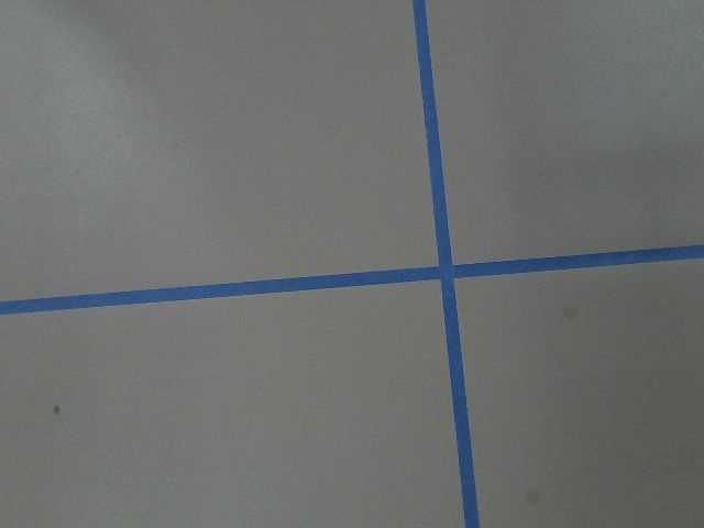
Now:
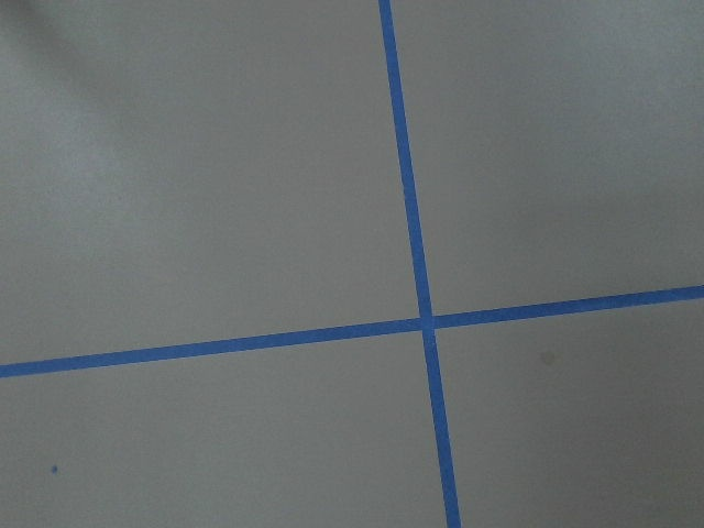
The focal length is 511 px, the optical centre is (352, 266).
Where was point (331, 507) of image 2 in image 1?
[341, 456]
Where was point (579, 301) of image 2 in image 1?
[605, 255]
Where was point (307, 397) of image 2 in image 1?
[319, 344]
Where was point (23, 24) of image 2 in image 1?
out of view
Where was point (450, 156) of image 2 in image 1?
[476, 99]
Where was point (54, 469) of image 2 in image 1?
[56, 409]
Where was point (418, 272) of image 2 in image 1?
[439, 219]
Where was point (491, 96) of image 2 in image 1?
[522, 37]
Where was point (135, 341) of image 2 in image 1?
[142, 281]
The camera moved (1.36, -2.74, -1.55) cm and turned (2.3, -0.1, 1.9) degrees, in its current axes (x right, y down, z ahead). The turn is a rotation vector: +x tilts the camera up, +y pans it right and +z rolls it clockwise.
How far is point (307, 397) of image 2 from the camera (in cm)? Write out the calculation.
Same point in image 1: (319, 344)
Lens distortion: small
Without the rotation = (319, 344) rotated by (-2.3, 0.1, -1.9) degrees = (323, 366)
Shift in y = 366 - 397 = -31 px
Pixels from centre = 366 - 266 = 100 px
Depth = (focal length * move down - pixels from centre * move ahead) / shift = (511 * (-2.74) - 100 * (-1.55)) / (-31) = (-1400.14 - (-155)) / (-31) = -1245.14 / (-31) = 40.2 cm
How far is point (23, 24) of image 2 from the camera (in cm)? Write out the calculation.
Same point in image 1: out of view, so can't triangulate
Estimated depth: about 46.1 cm
